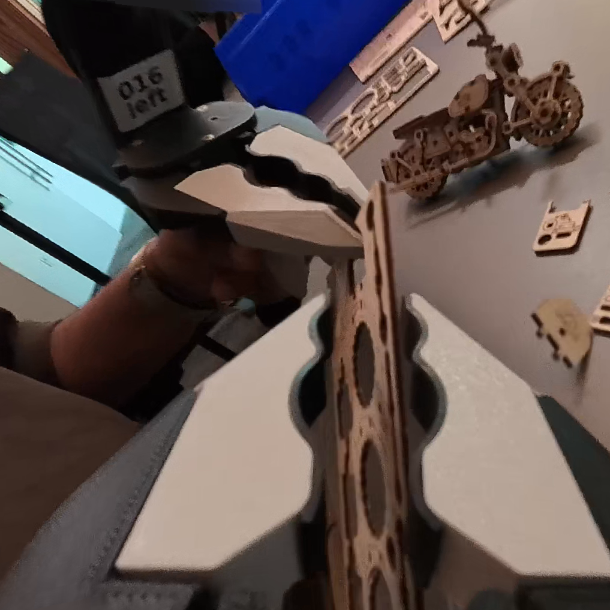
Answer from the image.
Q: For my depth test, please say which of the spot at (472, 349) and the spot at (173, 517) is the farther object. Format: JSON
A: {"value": "spot at (472, 349)"}
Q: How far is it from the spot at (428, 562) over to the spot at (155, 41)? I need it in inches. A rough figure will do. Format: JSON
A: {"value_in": 10}
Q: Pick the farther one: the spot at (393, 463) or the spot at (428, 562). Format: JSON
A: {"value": "spot at (393, 463)"}
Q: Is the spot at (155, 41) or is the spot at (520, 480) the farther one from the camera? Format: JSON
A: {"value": "spot at (155, 41)"}
